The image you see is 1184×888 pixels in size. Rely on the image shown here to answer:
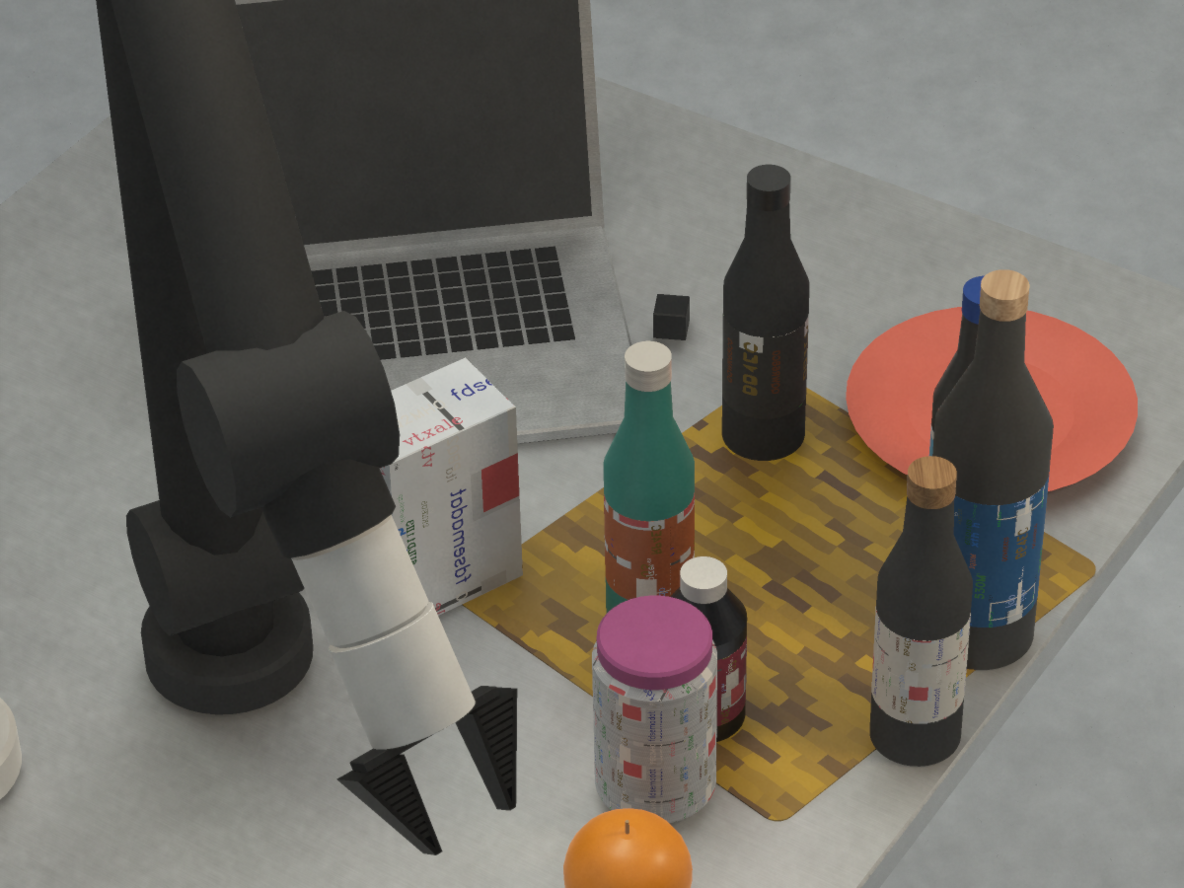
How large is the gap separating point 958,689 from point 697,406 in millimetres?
389

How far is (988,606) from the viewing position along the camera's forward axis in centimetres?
230.0

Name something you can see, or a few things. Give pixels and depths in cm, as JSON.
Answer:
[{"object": "jar", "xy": [655, 707], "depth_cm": 216.2}]

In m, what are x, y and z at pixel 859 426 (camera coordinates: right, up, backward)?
(0.192, 0.012, -2.502)

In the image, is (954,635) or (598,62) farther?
(598,62)

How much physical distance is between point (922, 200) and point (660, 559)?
53.6 centimetres

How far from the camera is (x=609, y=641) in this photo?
2.170 meters

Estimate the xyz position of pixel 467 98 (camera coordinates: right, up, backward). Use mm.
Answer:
(-94, 260, -2633)

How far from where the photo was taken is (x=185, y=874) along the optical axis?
2.218m

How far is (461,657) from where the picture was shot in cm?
235.8

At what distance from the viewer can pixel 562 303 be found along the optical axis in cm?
261.6

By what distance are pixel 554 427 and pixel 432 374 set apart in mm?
197

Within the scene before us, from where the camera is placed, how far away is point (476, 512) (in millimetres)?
2348

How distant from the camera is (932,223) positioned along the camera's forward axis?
8.864 feet

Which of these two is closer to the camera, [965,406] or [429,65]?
[965,406]

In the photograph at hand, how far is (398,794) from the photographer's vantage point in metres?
1.885

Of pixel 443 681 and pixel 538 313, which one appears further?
pixel 538 313

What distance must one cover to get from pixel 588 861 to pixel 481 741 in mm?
246
